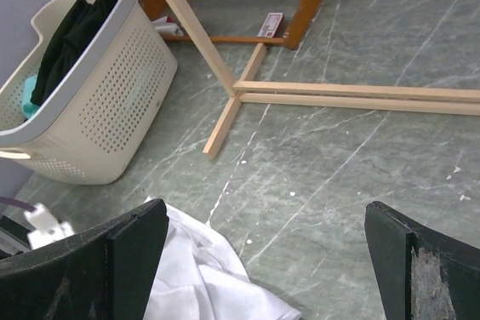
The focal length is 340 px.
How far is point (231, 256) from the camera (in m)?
0.48
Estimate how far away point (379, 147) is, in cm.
49.8
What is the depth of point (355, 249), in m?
0.43
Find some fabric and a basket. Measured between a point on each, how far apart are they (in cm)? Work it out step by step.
Fabric: at (86, 18), depth ≈ 58.0 cm
Basket: at (82, 138), depth ≈ 55.3 cm
Gap across the image ≈ 21.3 cm
Depth gap = 58.0 − 55.3 = 2.7 cm
Straight-line distance = √(gap across the image² + depth gap²) = √(21.3² + 2.7²) = 21.5 cm
